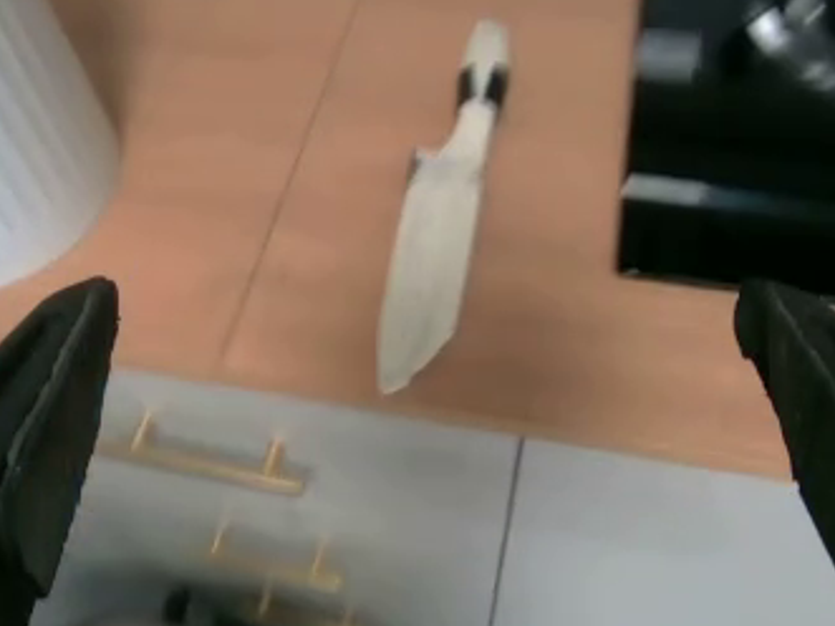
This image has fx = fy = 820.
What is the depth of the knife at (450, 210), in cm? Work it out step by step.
Actual span ≈ 3.9 cm
Opposite edges: (404, 200), (478, 216)
Span in the image = √((478 − 404)² + (216 − 200)²) = 76 px
Distance = focal length × actual span ÷ span in the image = 820 × 3.9 ÷ 76 = 42.1 cm
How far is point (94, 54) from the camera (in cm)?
51.5
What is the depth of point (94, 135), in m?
0.428
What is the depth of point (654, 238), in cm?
40.5
